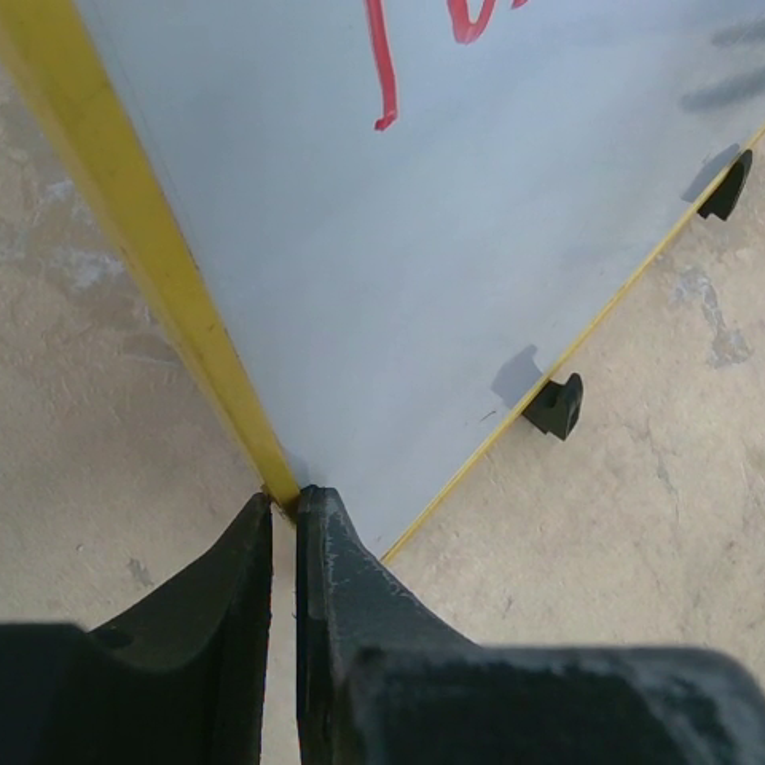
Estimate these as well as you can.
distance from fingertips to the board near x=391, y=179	3.0 inches
